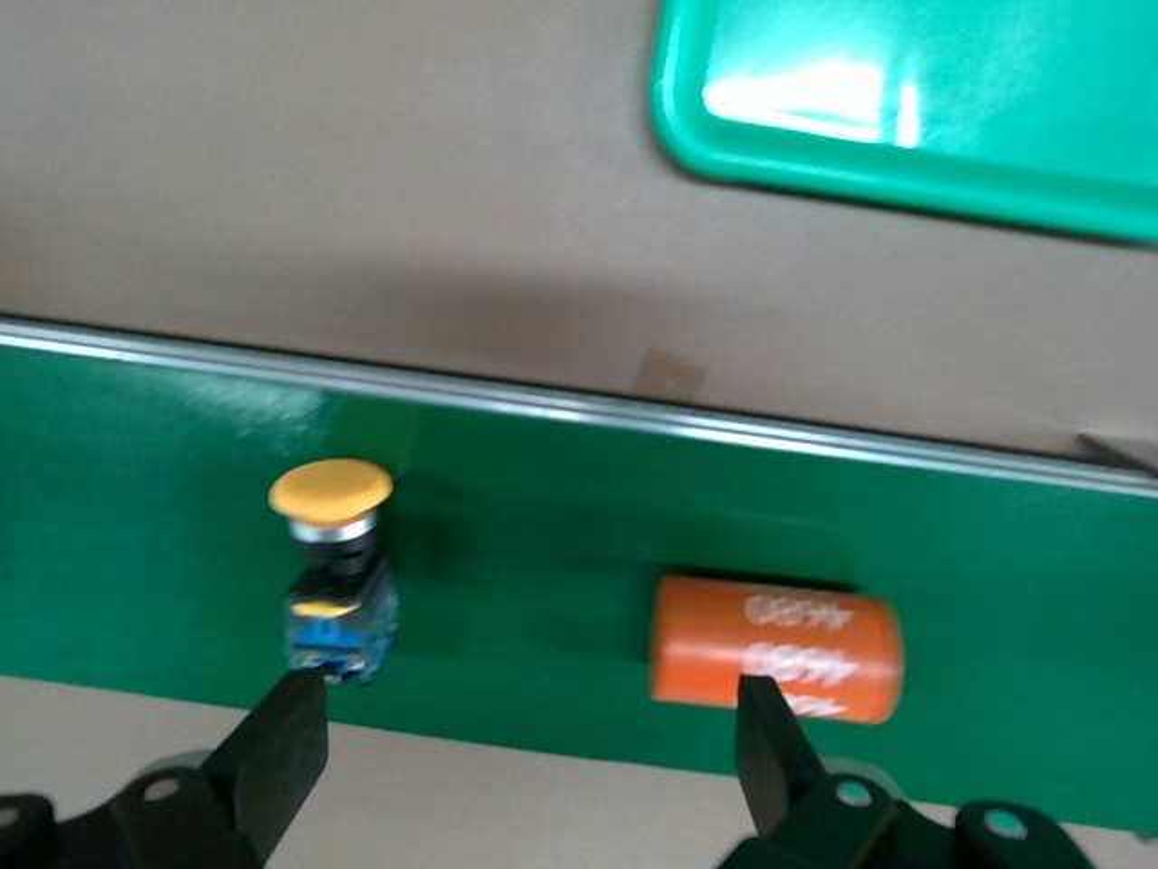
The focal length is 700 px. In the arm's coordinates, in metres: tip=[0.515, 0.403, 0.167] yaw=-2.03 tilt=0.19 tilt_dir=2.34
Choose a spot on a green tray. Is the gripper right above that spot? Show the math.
Green tray: pixel (1010, 109)
Going straight down, the gripper lands at: (568, 521)
Error right in the picture ≈ 0.170 m
Error up in the picture ≈ 0.148 m
Picture right, in the arm's axes = (cos(yaw), sin(yaw)) = (cos(-2.03), sin(-2.03)) = (-0.443, -0.896)
Picture up, in the arm's axes = (-sin(yaw), cos(yaw)) = (0.896, -0.443)
Move = error right · picture right + error up · picture up = 0.170 · (-0.443, -0.896) + 0.148 · (0.896, -0.443) = (0.057, -0.218) m
Target = tip + move = (0.515, 0.403) + (0.057, -0.218) = (0.572, 0.185) m
Length of the move = √(0.057² + (-0.218)²) = 0.225 m
Lined up (within 0.02 m)? 0.225 ≥ 0.02, so no
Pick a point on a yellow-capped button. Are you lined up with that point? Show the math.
Yellow-capped button: pixel (332, 493)
Going straight down, the gripper lands at: (568, 521)
Error right in the picture ≈ -0.078 m
Error up in the picture ≈ 0.018 m
Picture right, in the arm's axes = (cos(yaw), sin(yaw)) = (cos(-2.03), sin(-2.03)) = (-0.443, -0.896)
Picture up, in the arm's axes = (-sin(yaw), cos(yaw)) = (0.896, -0.443)
Move = error right · picture right + error up · picture up = -0.078 · (-0.443, -0.896) + 0.018 · (0.896, -0.443) = (0.051, 0.062) m
Target = tip + move = (0.515, 0.403) + (0.051, 0.062) = (0.566, 0.465) m
Length of the move = √(0.051² + 0.062²) = 0.080 m
Lined up (within 0.02 m)? 0.080 ≥ 0.02, so no
